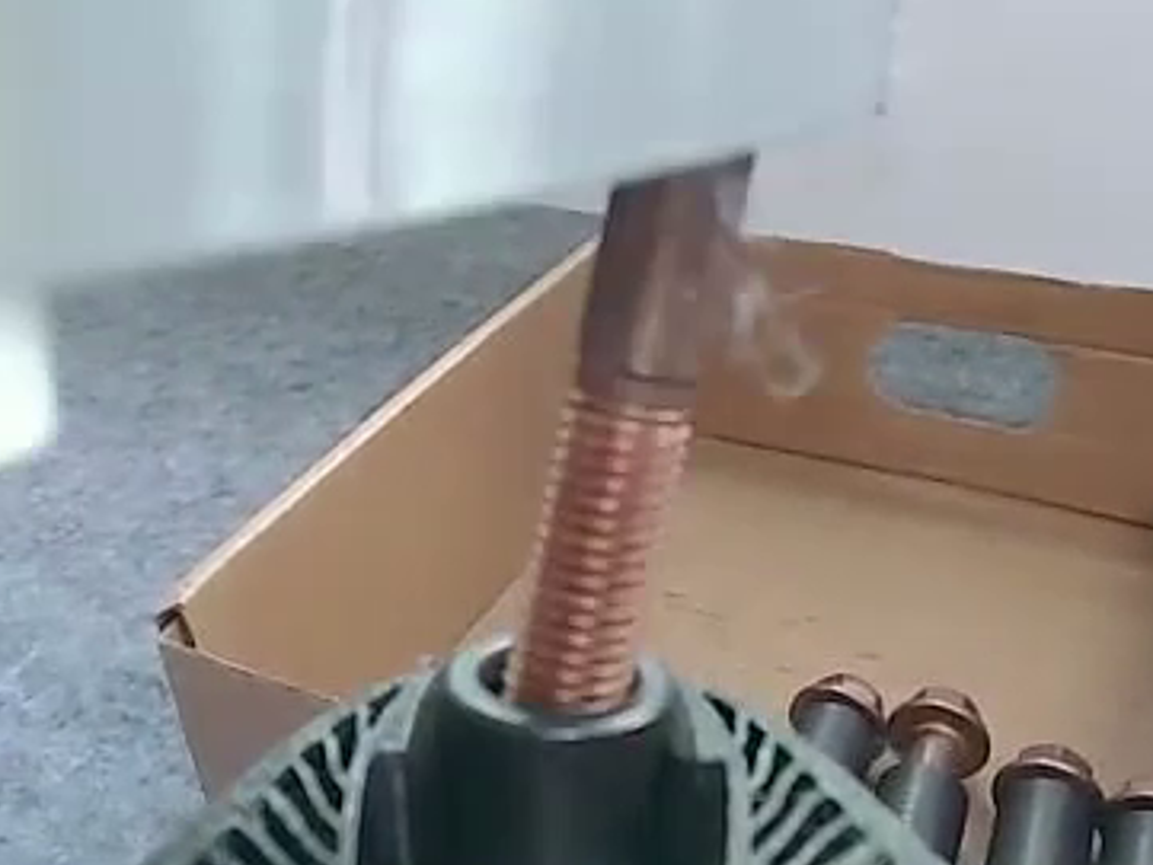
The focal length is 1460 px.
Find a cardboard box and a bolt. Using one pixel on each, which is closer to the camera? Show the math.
Cardboard box: pixel (1125, 572), depth ≈ 33.9 cm
Bolt: pixel (835, 710), depth ≈ 27.6 cm
Compare the depths: 27.6 < 33.9
Closer: bolt
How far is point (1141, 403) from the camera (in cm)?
34.0
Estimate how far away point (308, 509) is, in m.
0.267
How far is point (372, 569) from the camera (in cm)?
28.7
